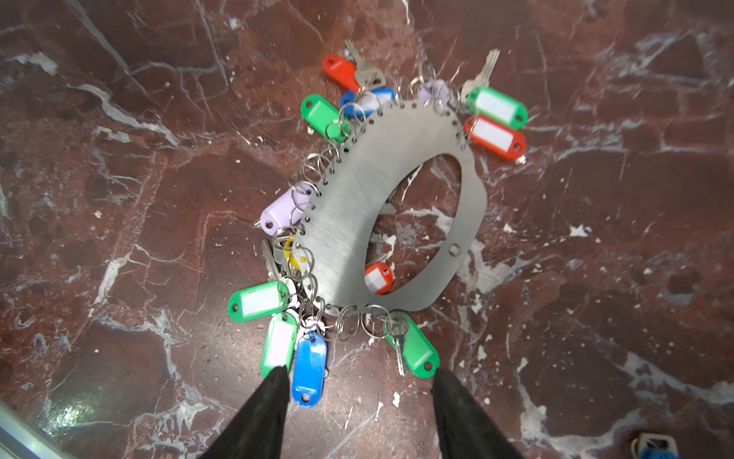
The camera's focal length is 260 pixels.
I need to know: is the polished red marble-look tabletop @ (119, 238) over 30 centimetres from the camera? no
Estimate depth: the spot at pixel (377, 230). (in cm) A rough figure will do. About 20 centimetres from the camera.
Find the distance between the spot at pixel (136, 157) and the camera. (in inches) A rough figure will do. Somewhere near 9 inches.
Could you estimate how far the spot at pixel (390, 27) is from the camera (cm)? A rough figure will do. Around 23 centimetres.
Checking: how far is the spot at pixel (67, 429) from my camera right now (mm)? Roughly 194 millimetres.
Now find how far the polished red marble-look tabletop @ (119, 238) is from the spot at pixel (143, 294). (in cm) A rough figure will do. I get 5 centimetres.
